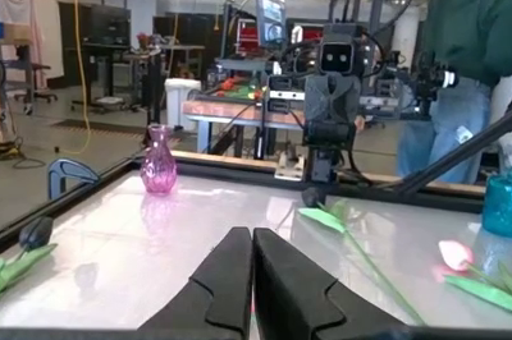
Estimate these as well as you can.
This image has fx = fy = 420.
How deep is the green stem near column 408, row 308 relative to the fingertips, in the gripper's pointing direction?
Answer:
25.4 centimeters
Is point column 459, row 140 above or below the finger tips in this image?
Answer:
above
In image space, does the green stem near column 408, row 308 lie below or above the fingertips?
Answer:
below
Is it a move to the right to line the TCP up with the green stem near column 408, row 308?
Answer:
yes
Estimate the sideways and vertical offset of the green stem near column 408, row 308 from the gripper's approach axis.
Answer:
18.5 centimeters to the right and 21.4 centimeters down
